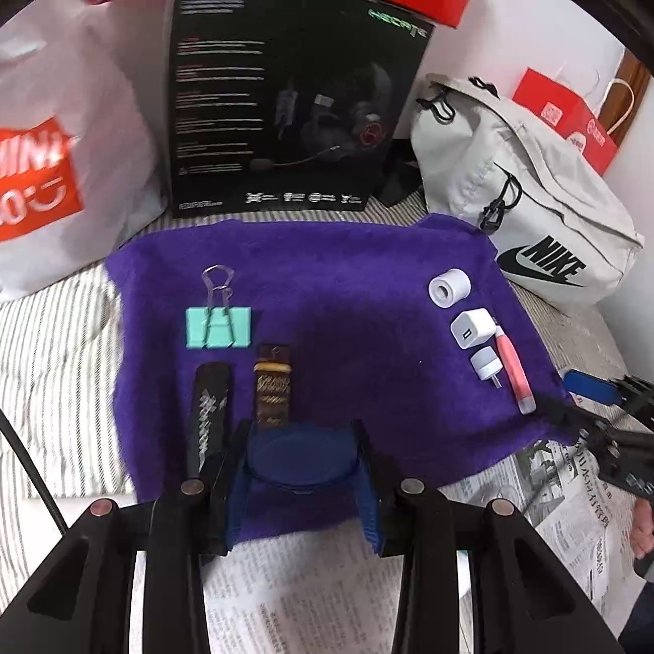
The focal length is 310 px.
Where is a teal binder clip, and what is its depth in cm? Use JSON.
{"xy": [212, 328], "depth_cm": 19.6}
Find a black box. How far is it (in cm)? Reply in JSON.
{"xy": [287, 96], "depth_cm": 18.6}
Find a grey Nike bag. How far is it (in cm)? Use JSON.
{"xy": [497, 169], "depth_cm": 21.8}
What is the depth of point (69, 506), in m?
0.13
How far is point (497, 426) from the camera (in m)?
0.21
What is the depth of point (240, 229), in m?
0.22
